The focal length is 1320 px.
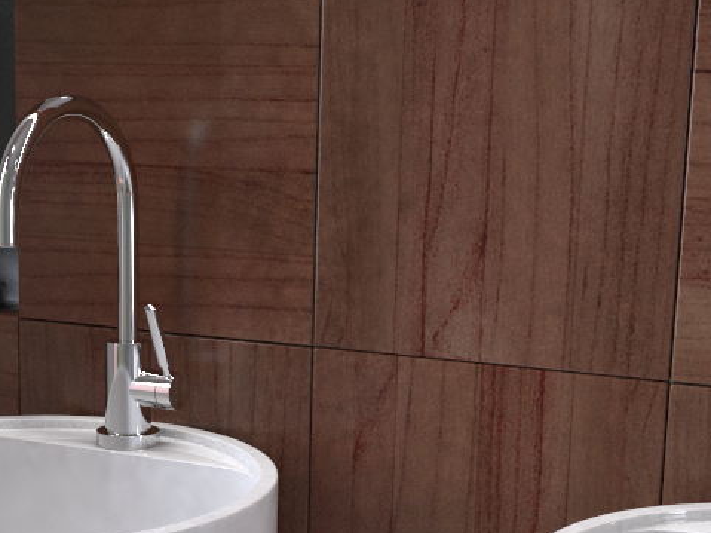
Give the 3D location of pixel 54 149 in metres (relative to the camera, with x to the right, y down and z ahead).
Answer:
(-0.28, -0.11, 1.26)

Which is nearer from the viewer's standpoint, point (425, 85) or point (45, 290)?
point (425, 85)

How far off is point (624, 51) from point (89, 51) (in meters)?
0.49

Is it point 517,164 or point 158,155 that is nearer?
point 517,164

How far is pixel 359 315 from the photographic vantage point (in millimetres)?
1152

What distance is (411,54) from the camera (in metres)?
1.11

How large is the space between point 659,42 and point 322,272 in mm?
345

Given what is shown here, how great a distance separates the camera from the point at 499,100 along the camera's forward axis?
109 centimetres

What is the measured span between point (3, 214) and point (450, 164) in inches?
14.3

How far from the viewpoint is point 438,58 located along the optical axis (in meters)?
1.10

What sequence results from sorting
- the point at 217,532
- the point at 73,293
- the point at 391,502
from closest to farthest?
the point at 217,532
the point at 391,502
the point at 73,293

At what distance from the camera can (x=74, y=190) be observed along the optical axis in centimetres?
125

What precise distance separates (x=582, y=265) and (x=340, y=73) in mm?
265

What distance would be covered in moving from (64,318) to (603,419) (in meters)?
0.53

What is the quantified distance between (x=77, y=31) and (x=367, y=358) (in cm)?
41

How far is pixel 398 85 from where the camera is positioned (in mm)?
1121

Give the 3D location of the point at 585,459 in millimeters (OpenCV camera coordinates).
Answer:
(191, 160, 1084)

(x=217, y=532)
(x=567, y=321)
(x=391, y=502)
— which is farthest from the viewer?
(x=391, y=502)

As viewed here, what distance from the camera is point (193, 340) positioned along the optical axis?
4.00 feet

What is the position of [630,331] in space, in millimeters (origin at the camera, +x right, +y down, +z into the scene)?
(222, 53, 1062)

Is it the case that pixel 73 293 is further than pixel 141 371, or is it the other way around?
pixel 73 293

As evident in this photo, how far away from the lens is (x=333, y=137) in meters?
1.15

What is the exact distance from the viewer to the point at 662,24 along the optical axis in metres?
1.03
